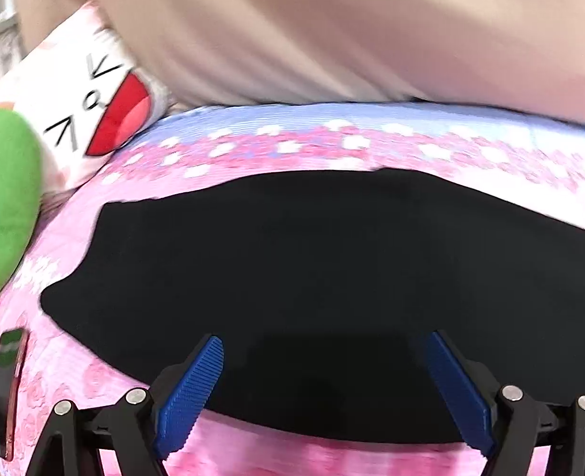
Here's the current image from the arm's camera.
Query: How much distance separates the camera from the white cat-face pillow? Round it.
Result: 15 inches
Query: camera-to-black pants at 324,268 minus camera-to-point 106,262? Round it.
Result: -2 inches
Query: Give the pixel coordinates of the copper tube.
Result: no copper tube visible
